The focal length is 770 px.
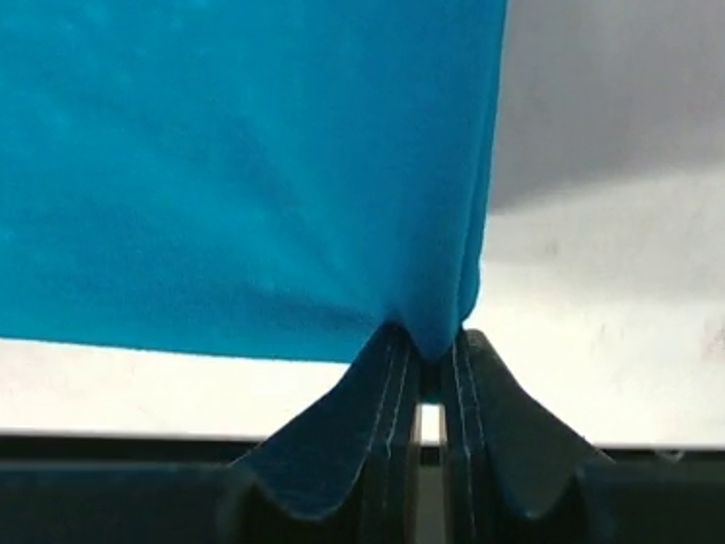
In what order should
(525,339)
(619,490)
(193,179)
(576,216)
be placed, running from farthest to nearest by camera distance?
(525,339) > (576,216) > (193,179) > (619,490)

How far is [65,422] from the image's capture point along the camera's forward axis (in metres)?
0.289

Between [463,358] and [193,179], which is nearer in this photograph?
[463,358]

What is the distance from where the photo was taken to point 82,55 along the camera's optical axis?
0.121 m

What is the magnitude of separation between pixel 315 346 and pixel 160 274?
0.036 m

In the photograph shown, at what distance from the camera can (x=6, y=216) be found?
0.518 ft

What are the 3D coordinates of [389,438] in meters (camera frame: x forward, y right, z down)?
(0.089, 0.003, 0.019)

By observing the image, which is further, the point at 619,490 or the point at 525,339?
the point at 525,339

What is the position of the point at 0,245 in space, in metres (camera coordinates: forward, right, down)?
(0.165, -0.074, -0.006)

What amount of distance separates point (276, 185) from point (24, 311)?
0.253 ft

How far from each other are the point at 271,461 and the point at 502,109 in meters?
0.091

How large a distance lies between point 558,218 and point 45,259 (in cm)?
11.0

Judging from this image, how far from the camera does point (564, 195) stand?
16.1 cm

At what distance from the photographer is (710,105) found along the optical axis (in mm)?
137

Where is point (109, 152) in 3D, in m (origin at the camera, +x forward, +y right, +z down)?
(0.139, -0.044, -0.021)

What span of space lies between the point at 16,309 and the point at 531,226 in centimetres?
11.8

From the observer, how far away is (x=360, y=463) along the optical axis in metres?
0.081

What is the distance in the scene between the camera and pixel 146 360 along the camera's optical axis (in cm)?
24.5

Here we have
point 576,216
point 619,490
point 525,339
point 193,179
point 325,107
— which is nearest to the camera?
point 619,490

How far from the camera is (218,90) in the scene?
0.120 metres

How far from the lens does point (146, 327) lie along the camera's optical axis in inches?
7.00

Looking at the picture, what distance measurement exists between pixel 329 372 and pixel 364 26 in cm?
13.8
